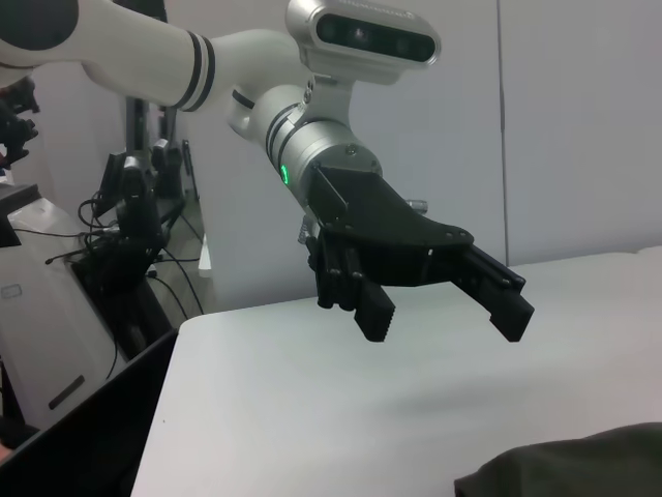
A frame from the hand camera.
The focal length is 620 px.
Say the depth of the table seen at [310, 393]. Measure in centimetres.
approximately 55.7 cm

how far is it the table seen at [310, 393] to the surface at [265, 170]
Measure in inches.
approximately 12.6 in

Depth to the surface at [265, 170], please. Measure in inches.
approximately 30.5 in

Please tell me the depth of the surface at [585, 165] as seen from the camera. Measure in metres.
approximately 0.809 m

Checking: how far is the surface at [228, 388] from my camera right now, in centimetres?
approximately 58.8 cm

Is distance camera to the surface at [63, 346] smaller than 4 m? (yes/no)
yes

